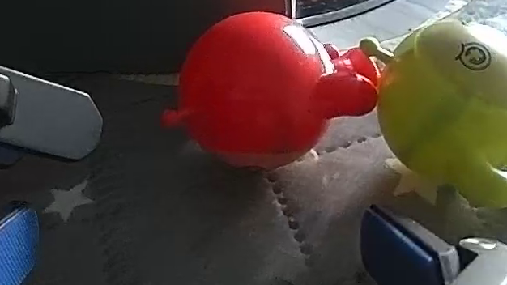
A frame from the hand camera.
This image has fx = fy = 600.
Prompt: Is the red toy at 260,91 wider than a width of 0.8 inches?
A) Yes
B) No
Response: A

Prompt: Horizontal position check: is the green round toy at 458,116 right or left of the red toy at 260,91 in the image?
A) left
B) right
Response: B

